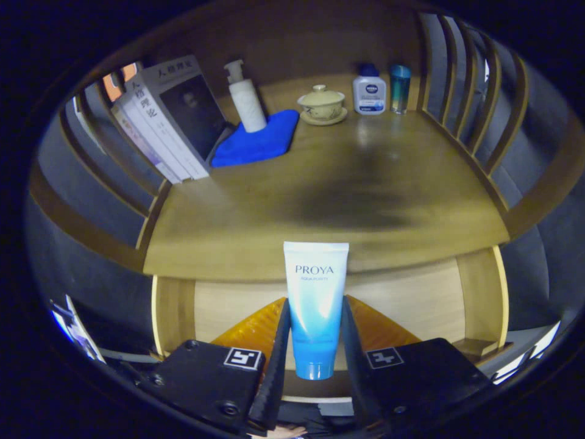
what is distance between the white-to-blue cosmetic tube at 314,299 and the spot at 280,291
Answer in mm. Write 'unknown' for anything that's not in the picture.

180

Find a teal tube. Give the pixel, then the depth in mm. Write 'unknown' for anything that's not in the picture.

400,88, 248 mm

Determine the distance from the spot at 369,111 to the spot at 291,148. Answer in mm.

183

Where in the image can you see the open drawer? Write 'unknown' for anything that's not in the picture.

216,304

Is the blue cloth located more distant from the camera compared to the spot at 473,186? Return a boolean. Write 'unknown' for anything that's not in the picture.

true

